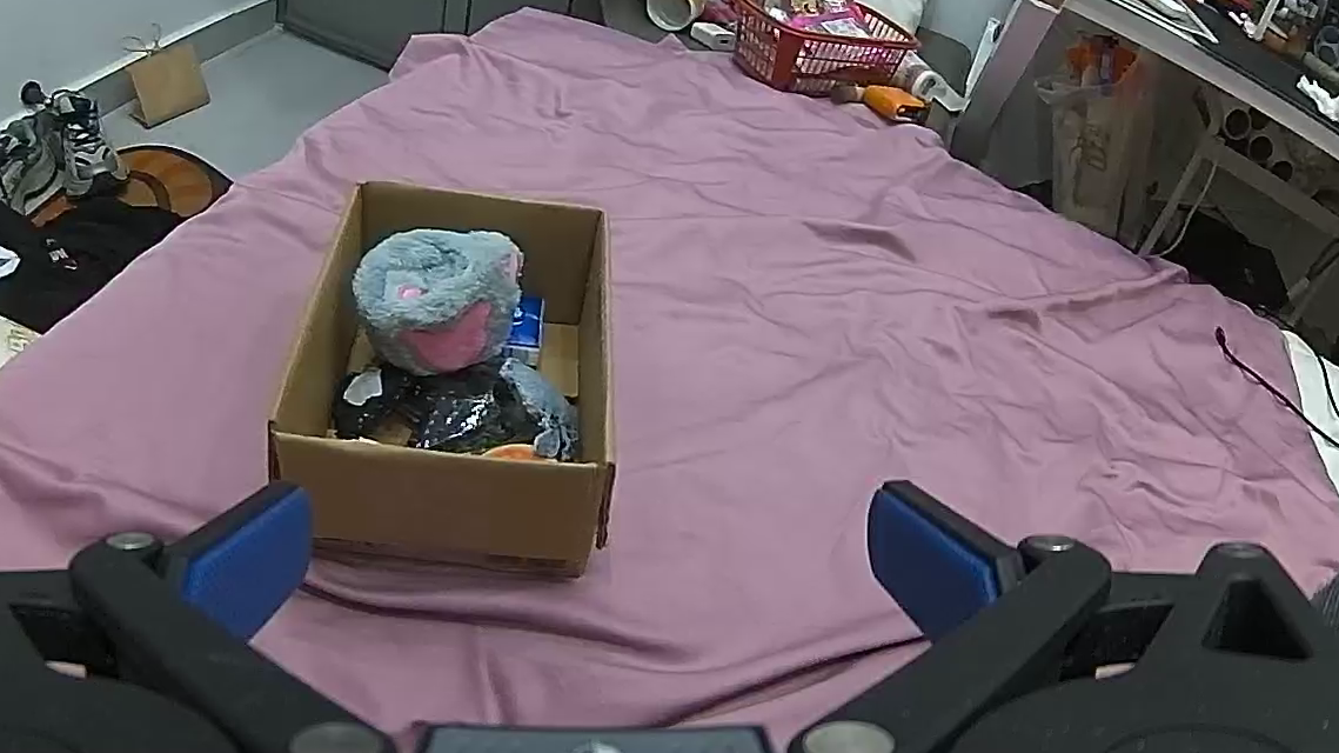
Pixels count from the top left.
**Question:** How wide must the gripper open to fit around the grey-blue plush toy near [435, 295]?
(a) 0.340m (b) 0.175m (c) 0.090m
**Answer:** c

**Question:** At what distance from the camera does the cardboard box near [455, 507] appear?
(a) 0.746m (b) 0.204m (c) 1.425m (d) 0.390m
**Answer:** d

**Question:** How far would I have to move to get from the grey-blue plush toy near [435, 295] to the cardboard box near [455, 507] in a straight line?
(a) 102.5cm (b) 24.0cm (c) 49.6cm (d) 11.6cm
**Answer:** d

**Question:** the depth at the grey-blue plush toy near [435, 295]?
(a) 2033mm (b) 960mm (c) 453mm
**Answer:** c

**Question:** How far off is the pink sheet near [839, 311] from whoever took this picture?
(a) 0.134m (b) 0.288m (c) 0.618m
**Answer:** c

